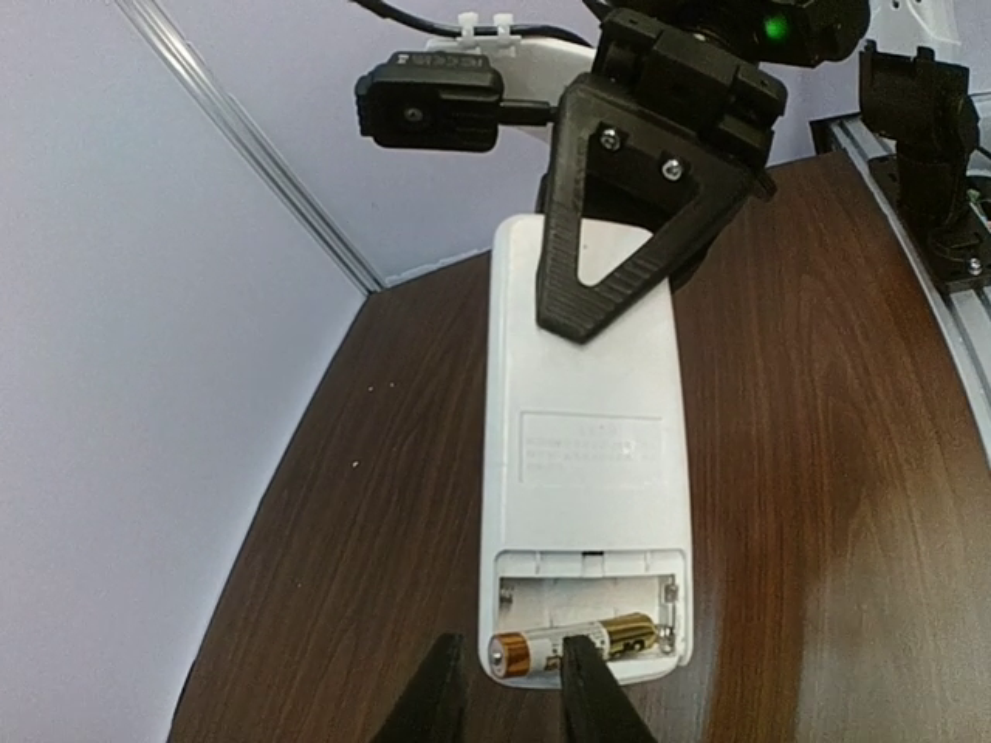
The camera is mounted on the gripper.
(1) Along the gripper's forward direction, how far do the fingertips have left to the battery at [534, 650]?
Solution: 1.1 centimetres in the pointing direction.
